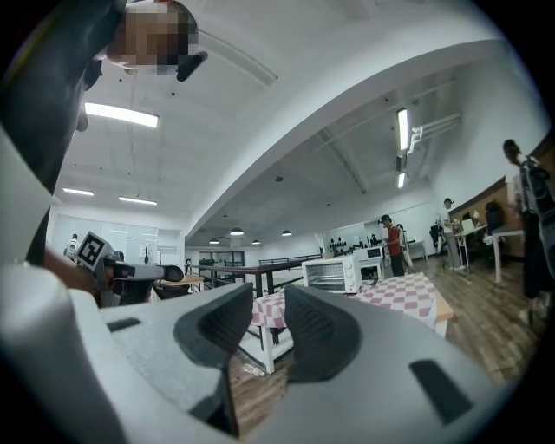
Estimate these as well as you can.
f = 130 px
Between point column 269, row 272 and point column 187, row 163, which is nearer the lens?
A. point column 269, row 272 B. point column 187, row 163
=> A.
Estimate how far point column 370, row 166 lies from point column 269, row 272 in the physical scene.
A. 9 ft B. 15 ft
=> B.
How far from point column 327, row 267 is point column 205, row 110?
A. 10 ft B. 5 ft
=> A.
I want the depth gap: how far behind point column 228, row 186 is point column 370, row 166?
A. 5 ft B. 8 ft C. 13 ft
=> A.
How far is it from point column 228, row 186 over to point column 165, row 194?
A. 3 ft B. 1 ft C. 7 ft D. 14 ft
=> D.
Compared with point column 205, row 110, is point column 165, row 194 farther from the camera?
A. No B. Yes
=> B.
